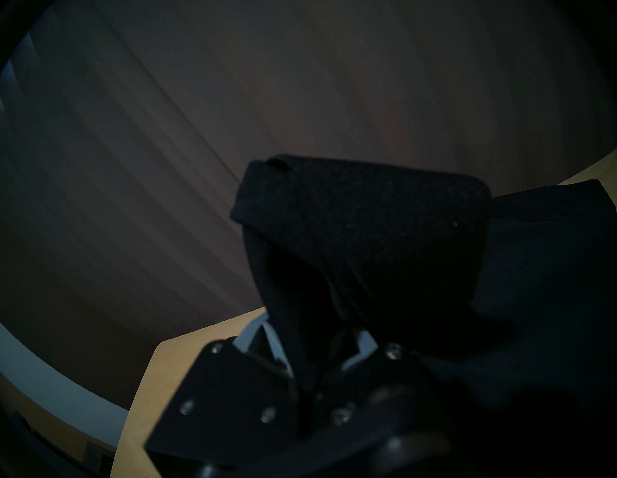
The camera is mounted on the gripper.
How far away from the viewer does the point at (205, 229) sit (inches)? Round it. Just the number. 37
Who is nearer to the camera, the point at (139, 301) or the point at (400, 156)? point at (400, 156)
Tell me the depth offset from the point at (381, 426) to the point at (154, 325). I need it in inches. Round it. Just the number. 60
